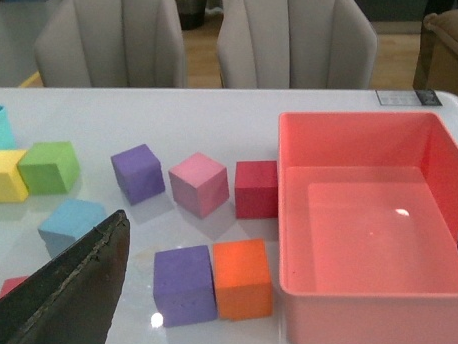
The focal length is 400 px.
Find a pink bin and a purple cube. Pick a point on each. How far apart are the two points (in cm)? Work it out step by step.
Pink bin: at (381, 325), depth ≈ 38.7 cm
Purple cube: at (183, 285), depth ≈ 41.8 cm
Offset in the image plane ≈ 20.1 cm
Depth offset = 41.8 - 38.7 = 3.1 cm
Total distance = √(offset in the image plane² + depth offset²) = √(20.1² + 3.1²) = 20.3 cm
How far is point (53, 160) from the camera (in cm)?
61.0
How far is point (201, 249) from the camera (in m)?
0.457
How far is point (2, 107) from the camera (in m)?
0.675
